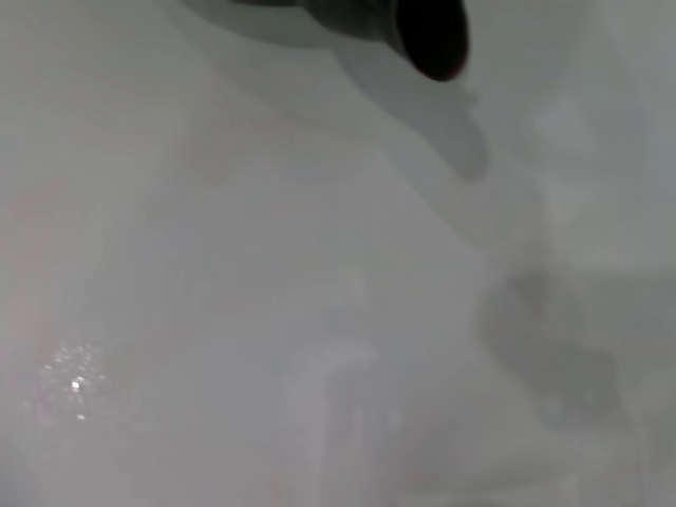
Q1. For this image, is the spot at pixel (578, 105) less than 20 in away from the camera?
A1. yep

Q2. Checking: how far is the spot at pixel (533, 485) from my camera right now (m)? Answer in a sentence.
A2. From where the picture was taken, the spot at pixel (533, 485) is about 0.186 m away.

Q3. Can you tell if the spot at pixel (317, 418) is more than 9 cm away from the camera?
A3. yep

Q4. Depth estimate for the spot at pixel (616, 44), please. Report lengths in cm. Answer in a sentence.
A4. The spot at pixel (616, 44) has a depth from the camera of 20.9 cm.

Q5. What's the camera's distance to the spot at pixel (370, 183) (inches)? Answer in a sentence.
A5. The distance between the lens and the spot at pixel (370, 183) is 7.6 in.

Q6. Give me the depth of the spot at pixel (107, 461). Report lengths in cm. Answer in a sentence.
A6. In this image, the depth of the spot at pixel (107, 461) is roughly 17.3 cm.

